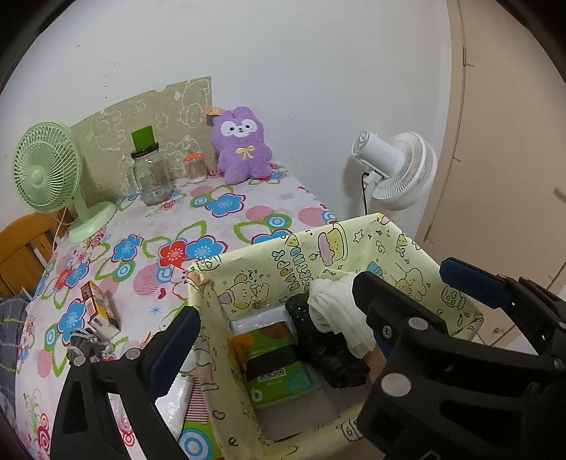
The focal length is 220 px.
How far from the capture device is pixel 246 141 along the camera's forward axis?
1.521ft

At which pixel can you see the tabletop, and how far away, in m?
[226, 219], 0.380 m

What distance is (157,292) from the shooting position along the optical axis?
257mm

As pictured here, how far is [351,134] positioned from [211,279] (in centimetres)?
72.3

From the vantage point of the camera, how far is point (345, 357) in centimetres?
15.2

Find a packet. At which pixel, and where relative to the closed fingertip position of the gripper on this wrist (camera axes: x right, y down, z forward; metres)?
[272,368], offset (-0.010, 0.063, 0.026)

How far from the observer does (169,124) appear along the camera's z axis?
45.6cm

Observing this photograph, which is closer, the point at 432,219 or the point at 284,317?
the point at 284,317

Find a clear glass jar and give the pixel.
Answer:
[152,180]

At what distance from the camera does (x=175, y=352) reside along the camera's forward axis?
0.079m

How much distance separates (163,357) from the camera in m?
0.070

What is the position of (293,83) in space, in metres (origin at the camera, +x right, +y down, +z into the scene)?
(0.022, -0.476, 0.501)

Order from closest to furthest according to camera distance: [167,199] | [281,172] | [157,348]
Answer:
[157,348], [167,199], [281,172]

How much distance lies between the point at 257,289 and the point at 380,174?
60.3 centimetres

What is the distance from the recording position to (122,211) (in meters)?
0.440

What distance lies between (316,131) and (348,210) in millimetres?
382

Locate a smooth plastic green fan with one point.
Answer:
(50, 173)

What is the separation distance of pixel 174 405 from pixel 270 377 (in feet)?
0.330

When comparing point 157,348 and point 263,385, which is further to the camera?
point 263,385

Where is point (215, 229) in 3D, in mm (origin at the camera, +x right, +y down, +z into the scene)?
(-119, -30, 357)

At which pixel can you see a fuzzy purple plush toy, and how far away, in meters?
[241,148], 0.462 meters

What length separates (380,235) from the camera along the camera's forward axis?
0.686 ft
